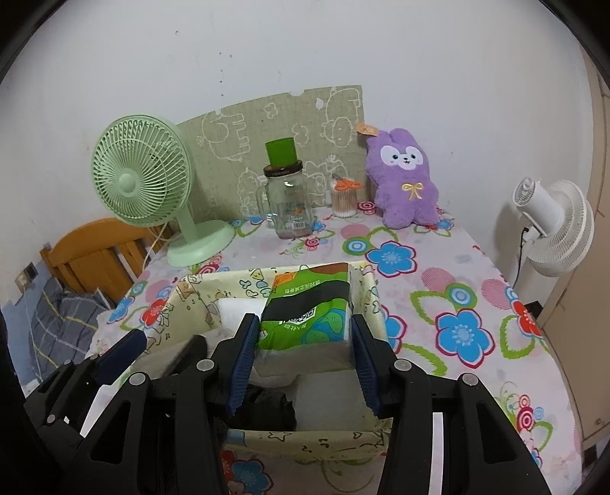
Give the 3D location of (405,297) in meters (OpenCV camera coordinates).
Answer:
(0.135, 0.049, 0.286)

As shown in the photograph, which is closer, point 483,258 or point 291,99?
point 483,258

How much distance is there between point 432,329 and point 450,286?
8.3cm

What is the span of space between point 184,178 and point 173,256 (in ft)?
0.652

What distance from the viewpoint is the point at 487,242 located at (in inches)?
23.67

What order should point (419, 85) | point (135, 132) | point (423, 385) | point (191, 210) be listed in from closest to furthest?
point (423, 385)
point (135, 132)
point (419, 85)
point (191, 210)

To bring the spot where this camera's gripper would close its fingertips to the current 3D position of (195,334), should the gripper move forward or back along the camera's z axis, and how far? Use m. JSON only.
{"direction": "forward", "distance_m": 0.097}

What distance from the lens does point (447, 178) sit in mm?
500

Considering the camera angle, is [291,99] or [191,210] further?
[191,210]

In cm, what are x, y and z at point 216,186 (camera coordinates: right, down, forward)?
(-21.6, -18.8, 54.0)

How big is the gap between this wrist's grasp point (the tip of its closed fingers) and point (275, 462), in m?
0.148

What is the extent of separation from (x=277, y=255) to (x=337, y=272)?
0.940 ft

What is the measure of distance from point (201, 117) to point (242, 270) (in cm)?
44.3

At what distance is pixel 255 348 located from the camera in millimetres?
102

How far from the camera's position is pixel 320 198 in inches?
21.80

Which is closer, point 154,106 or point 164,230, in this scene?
point 154,106

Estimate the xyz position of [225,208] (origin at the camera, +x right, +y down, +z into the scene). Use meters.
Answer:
(-0.201, -0.135, 0.575)

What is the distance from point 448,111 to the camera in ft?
1.308

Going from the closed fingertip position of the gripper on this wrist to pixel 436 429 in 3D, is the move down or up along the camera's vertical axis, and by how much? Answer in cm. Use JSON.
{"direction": "down", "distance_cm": 11.6}

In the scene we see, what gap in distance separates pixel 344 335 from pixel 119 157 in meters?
0.413

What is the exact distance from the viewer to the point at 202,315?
24.3 centimetres

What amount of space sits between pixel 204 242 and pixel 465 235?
1.744ft

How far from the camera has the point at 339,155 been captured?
0.492 m

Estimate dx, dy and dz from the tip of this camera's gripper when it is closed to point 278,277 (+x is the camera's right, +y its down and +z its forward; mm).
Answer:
(-17, -26, 26)

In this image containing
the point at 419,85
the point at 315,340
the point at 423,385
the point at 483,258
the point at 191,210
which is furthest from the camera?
the point at 191,210

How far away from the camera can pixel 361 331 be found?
0.325ft

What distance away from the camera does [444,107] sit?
39.5cm
